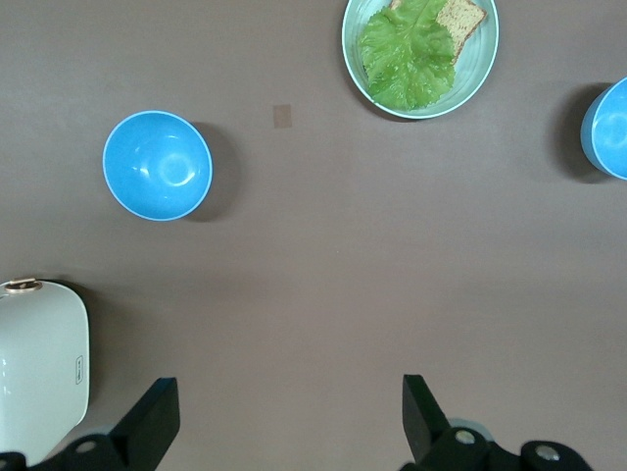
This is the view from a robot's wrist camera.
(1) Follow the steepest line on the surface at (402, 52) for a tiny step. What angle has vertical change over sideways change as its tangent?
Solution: 4 deg
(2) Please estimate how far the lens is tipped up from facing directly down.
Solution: 10 deg
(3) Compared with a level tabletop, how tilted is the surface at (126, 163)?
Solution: 60 deg
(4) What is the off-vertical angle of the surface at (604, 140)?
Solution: 83 deg
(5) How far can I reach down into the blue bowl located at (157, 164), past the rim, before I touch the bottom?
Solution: 49 mm
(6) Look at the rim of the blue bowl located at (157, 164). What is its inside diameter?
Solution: 123 mm
